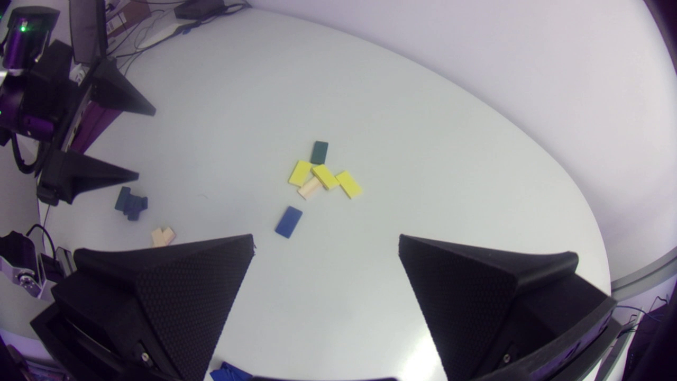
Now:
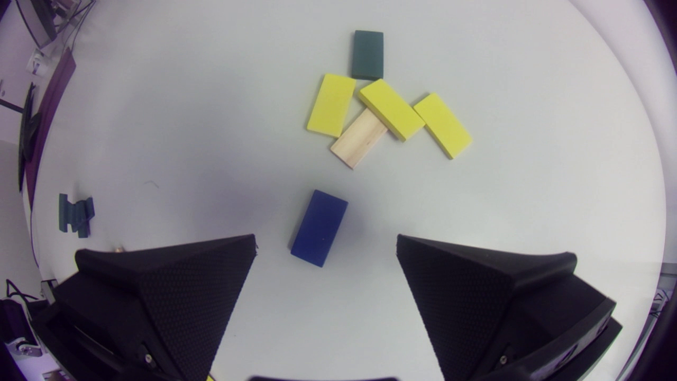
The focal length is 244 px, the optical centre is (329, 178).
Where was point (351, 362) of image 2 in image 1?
[298, 296]
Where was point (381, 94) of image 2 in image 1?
[322, 171]
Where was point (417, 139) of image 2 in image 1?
[335, 190]
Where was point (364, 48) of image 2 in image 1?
[318, 150]
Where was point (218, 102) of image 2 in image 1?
[248, 165]
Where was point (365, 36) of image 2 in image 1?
[319, 144]
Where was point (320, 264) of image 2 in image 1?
[287, 237]
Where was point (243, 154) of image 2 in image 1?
[258, 189]
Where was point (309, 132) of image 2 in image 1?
[289, 183]
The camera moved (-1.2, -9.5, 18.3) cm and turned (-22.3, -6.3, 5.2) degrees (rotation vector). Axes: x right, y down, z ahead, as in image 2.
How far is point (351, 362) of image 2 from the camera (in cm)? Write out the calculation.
Match in image 1: (298, 296)
Lens distortion: too large to triangulate
Depth ≈ 13.0 cm
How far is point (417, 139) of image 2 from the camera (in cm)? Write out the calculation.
Match in image 1: (335, 190)
Lens distortion: small
Without the rotation = (335, 190) rotated by (22.3, 6.3, -5.2) degrees = (360, 89)
Parallax in x = 360 - 417 = -57 px
Pixels from centre = 360 - 329 = 31 px
Depth = (focal length * move right - pixels from centre * move ahead) / parallax = (244 * (-1.2) - 31 * 18.3) / (-57) = (-292.8 - 567.3) / (-57) = -860.1 / (-57) = 15.1 cm
